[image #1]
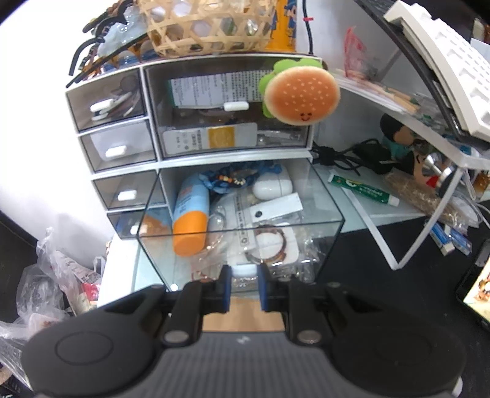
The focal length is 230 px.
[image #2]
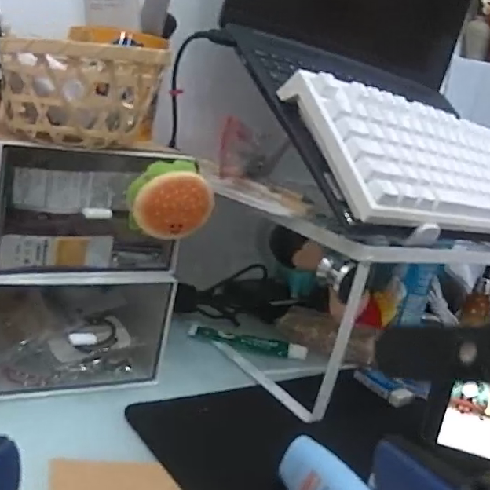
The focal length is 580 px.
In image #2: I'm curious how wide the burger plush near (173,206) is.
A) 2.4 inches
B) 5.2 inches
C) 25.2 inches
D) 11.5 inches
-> A
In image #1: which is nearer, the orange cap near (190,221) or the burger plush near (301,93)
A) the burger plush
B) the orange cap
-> A
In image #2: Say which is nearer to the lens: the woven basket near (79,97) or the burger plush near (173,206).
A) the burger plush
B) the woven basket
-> B
